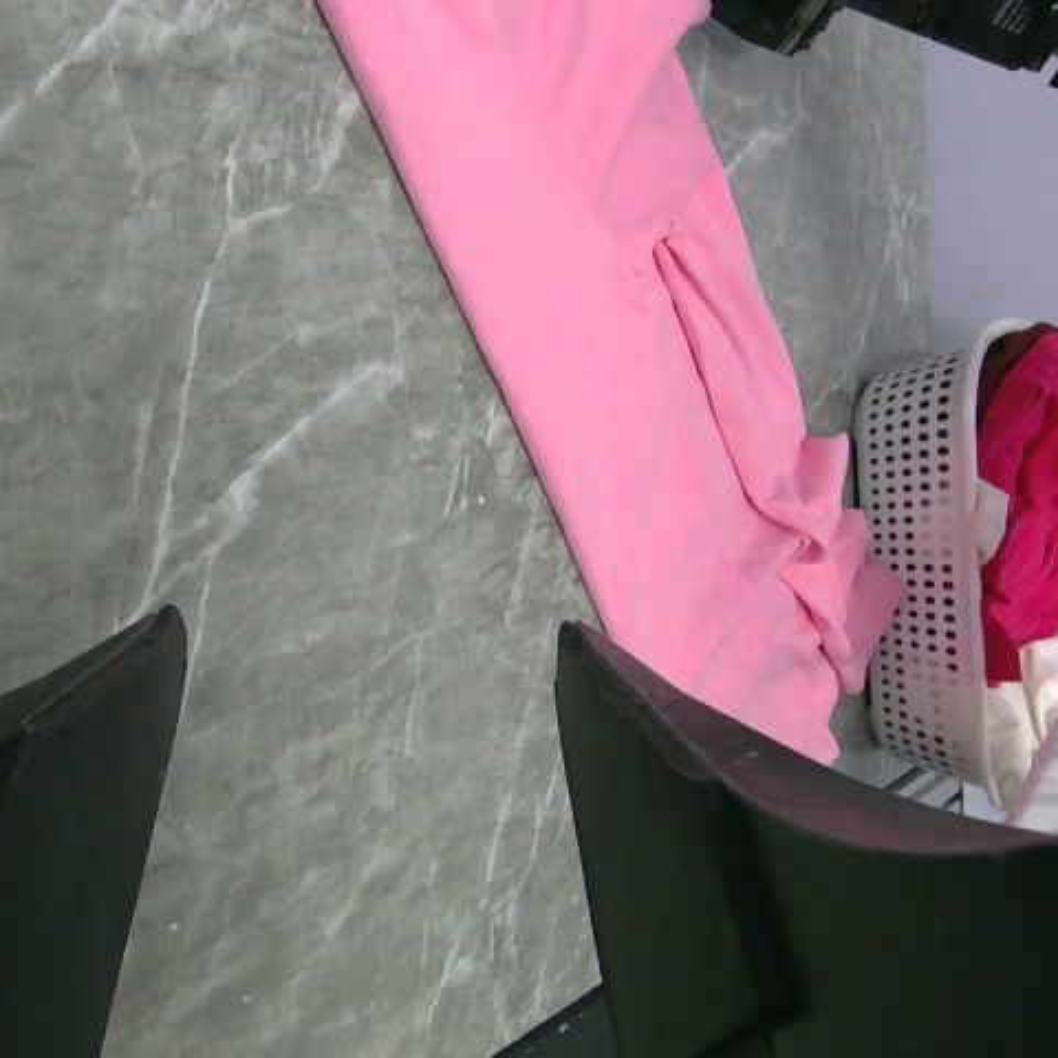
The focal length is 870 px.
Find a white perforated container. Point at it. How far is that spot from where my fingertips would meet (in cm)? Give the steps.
Where the fingertips would meet: pixel (368, 637), depth: about 14.9 cm
White perforated container: pixel (918, 457), depth: about 59.7 cm
Ahead = object depth - fingertip depth = 59.7 - 14.9 = 44.8 cm
Right of the fingertips: about 36.6 cm
Down from the fingertips: about -7.2 cm
Distance = sqrt(ahead^2 + right^2 + down^2) = sqrt(44.8^2 + 36.6^2 + (-7.2)^2) = 58.3 cm
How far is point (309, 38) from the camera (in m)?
0.325
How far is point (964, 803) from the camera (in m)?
0.803
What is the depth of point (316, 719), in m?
0.328
